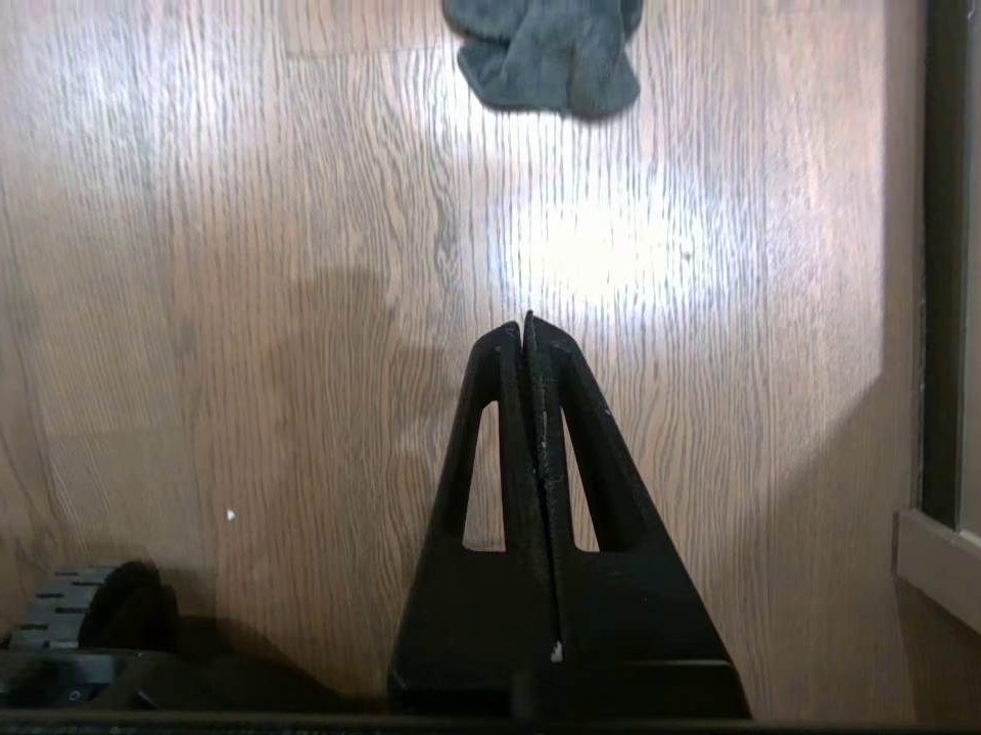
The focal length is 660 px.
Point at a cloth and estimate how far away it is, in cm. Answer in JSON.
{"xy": [543, 59], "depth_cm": 49.1}
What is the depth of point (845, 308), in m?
0.546
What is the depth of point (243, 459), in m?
0.571
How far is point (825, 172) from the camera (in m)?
0.533
